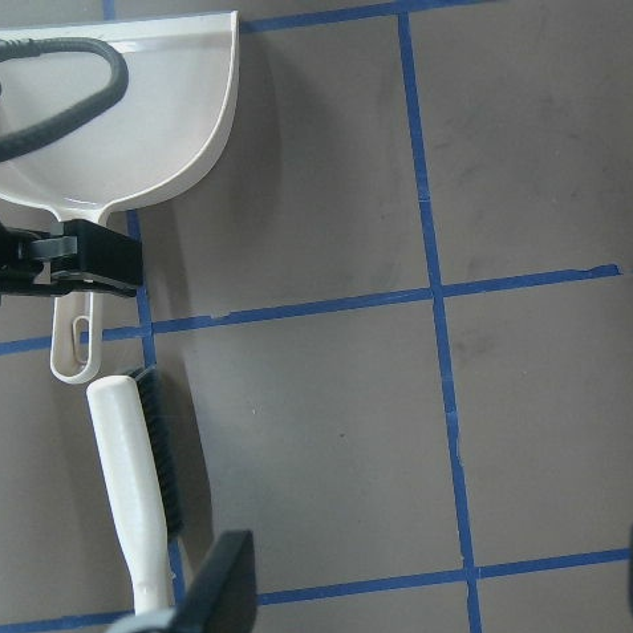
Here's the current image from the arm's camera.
<question>How much length does the handle near (122,441) have?
[A] 4 centimetres
[B] 9 centimetres
[C] 2 centimetres
[D] 18 centimetres</question>
<answer>[D] 18 centimetres</answer>
